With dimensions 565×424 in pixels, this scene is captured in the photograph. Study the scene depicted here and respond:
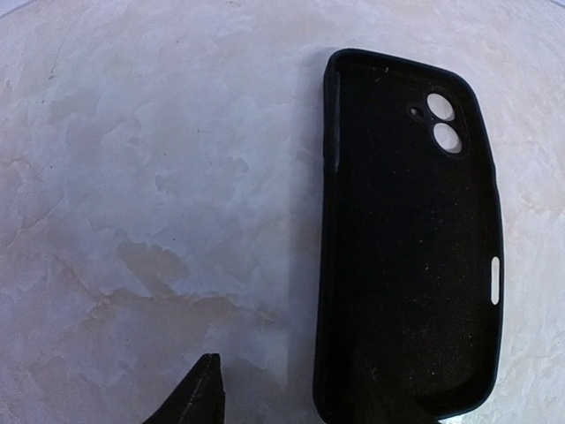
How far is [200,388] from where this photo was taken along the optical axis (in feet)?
0.234

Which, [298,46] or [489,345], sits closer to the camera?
[489,345]

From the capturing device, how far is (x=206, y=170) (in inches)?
4.56

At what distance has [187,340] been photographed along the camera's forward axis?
100mm

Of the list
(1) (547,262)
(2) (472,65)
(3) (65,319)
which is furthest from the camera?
(2) (472,65)

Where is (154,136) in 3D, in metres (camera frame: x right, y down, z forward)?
(-0.053, -0.031, 0.118)

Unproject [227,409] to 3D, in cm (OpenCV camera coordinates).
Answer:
(-2.0, 7.0, 9.5)

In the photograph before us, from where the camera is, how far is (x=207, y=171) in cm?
11.6

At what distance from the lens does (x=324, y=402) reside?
3.71 inches

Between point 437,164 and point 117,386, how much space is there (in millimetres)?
153

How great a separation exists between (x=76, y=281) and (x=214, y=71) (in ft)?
0.348

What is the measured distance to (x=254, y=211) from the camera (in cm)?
11.3

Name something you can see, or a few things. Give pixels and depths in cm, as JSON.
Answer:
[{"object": "phone case", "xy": [410, 248], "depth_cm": 10.8}]

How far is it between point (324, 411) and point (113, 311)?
8.4 centimetres

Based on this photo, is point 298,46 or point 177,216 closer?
point 177,216

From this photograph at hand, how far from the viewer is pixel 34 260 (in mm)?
101

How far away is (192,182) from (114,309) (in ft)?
0.186

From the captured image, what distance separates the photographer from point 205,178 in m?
0.115
